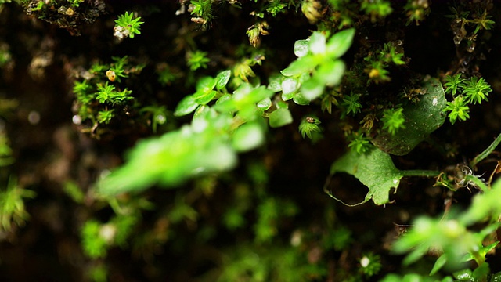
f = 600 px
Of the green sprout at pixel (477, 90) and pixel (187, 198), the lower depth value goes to the green sprout at pixel (477, 90).
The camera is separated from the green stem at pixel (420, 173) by thirteen centimetres.
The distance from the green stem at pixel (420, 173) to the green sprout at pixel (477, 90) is two centimetres.
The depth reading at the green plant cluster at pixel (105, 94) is thirteen centimetres.
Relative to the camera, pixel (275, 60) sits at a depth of fourteen centimetres.
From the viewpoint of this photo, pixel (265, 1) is thirteen centimetres away.
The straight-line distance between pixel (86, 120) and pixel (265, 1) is five centimetres.
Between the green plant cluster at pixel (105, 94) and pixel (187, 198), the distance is five centimetres.
